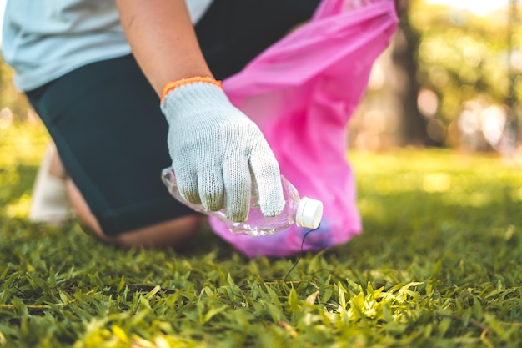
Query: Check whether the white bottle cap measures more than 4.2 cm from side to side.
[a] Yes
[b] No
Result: b
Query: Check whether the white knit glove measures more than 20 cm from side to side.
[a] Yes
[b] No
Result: b
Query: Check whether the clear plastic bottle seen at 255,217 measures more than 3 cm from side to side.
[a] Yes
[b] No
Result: a
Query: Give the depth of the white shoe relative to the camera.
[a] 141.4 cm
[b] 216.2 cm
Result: a
